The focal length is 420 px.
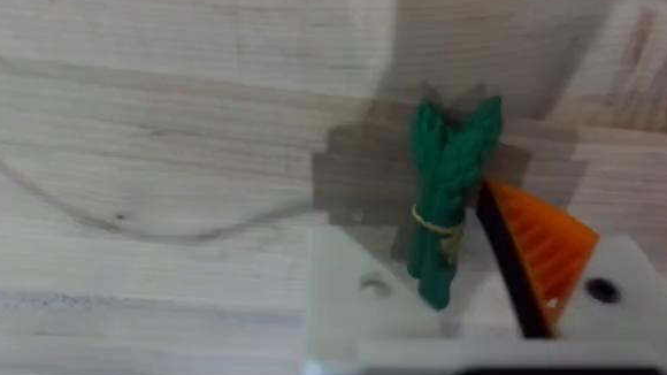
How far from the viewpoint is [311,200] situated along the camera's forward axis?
0.184 m

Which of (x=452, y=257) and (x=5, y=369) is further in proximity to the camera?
(x=5, y=369)

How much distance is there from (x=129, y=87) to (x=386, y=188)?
0.109 metres

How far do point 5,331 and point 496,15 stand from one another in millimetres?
284

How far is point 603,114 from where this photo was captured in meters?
0.163

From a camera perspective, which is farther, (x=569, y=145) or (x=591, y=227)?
(x=591, y=227)

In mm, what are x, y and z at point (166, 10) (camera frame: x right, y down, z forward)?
(-57, -60, 146)

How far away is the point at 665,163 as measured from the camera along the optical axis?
6.81 inches

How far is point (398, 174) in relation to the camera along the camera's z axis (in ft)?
0.580

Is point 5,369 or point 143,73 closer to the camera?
point 143,73

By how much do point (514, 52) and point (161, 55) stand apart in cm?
12.8

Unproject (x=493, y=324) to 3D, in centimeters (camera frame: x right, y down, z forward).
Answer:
(8.6, 7.4, 22.2)

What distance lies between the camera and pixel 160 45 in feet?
0.497

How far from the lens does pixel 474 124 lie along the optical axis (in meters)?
0.164

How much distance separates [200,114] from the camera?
16.4 centimetres

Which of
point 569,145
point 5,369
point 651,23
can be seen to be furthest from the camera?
point 5,369

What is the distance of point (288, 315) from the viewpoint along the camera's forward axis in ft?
0.726

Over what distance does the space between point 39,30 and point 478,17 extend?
0.503 ft

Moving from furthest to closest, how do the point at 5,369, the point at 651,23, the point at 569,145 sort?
the point at 5,369 > the point at 569,145 > the point at 651,23

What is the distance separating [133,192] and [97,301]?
0.075m

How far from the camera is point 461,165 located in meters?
0.164

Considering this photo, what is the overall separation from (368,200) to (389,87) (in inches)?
1.99

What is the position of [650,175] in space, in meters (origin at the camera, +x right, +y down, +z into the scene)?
(0.135, -0.005, 0.176)
